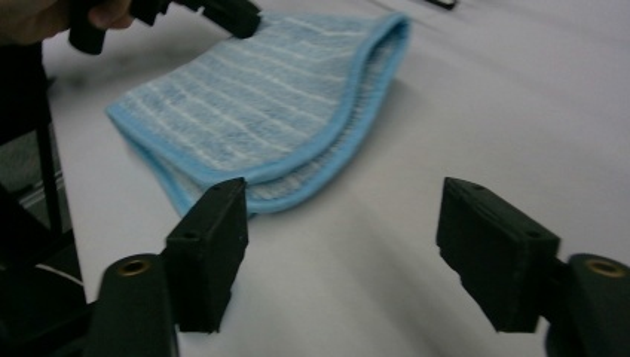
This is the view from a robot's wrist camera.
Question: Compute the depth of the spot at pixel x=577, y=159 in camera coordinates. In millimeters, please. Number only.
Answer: 159

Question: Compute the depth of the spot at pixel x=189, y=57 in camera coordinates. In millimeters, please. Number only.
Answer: 282

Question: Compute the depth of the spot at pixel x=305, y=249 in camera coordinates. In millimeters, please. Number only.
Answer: 157

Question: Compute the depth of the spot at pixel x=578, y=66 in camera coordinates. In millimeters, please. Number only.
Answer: 194

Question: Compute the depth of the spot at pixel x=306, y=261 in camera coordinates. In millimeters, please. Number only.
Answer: 154

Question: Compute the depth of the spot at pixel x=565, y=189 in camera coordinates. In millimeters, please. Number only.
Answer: 151

